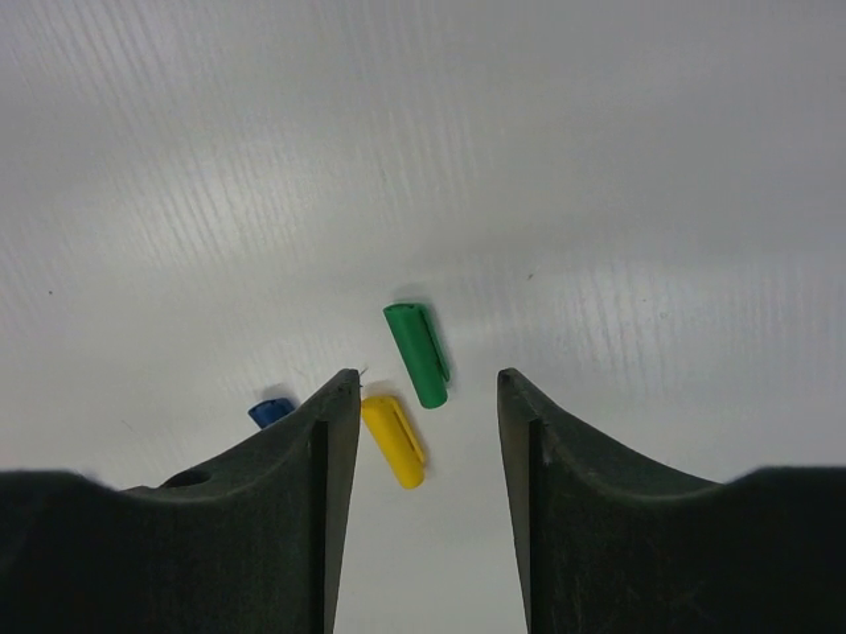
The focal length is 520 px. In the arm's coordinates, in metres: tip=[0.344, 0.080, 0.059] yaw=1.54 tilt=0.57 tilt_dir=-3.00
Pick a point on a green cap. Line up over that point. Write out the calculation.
Green cap: pixel (410, 320)
Going straight down, the gripper lands at: (442, 327)
Error right in the image: about -0.010 m
Error up in the image: about 0.005 m
Image right, in the arm's axes = (cos(yaw), sin(yaw)) = (cos(1.54), sin(1.54)) = (0.031, 1.000)
Image up, in the arm's axes = (-sin(yaw), cos(yaw)) = (-1.000, 0.031)
Move = error right * image right + error up * image up = -0.010 * (0.031, 1.000) + 0.005 * (-1.000, 0.031) = (-0.005, -0.010) m
Goal = tip + move = (0.344, 0.080) + (-0.005, -0.010) = (0.339, 0.070) m
Length of the move = sqrt((-0.005)^2 + (-0.010)^2) = 0.011 m
Lined up already (within 0.02 m)? 0.011 < 0.02, so yes
